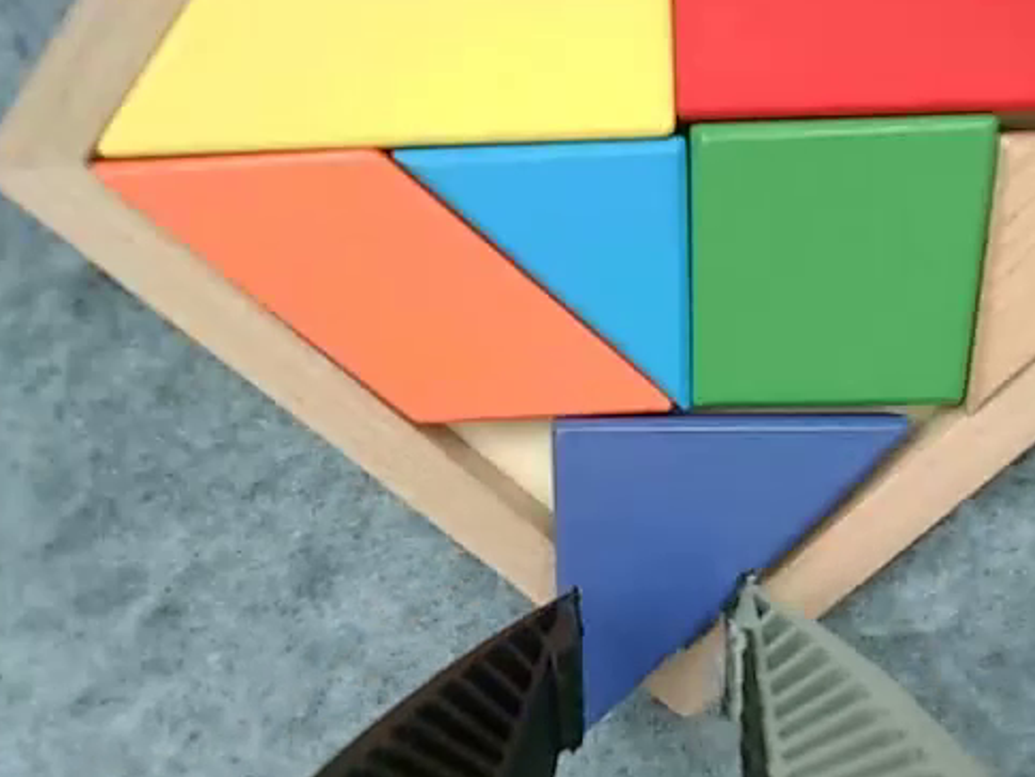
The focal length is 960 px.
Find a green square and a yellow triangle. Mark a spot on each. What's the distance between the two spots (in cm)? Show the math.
Green square: pixel (835, 261), depth ≈ 11.6 cm
Yellow triangle: pixel (400, 56), depth ≈ 10.8 cm
Difference in the image plane ≈ 5.4 cm
Depth difference = 11.6 − 10.8 = 0.8 cm
Distance = √(difference in the image plane² + depth difference²) = √(5.4² + 0.8²) = 5.5 cm
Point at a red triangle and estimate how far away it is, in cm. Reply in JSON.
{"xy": [954, 35], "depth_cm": 10.6}
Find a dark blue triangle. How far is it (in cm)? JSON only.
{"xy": [688, 513], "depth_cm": 13.2}
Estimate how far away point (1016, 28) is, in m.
0.105
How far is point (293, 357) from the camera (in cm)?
12.5
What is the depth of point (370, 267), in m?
0.118
